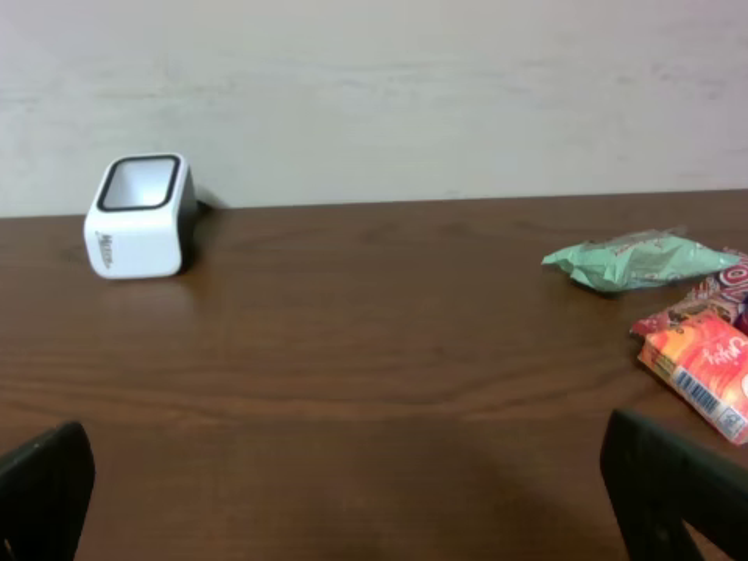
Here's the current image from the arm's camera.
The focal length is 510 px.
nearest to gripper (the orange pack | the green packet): The orange pack
